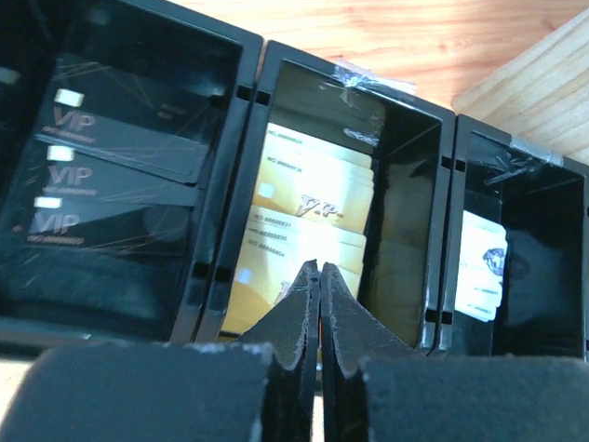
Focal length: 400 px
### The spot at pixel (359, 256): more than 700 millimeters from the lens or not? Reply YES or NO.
NO

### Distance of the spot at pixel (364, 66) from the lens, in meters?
approx. 0.321 meters

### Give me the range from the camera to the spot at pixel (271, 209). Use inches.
approx. 10.5 inches

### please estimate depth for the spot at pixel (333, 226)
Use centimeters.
approx. 27.6 centimeters

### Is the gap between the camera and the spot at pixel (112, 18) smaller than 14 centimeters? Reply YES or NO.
NO

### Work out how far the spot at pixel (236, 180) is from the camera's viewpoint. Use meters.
approx. 0.191 meters

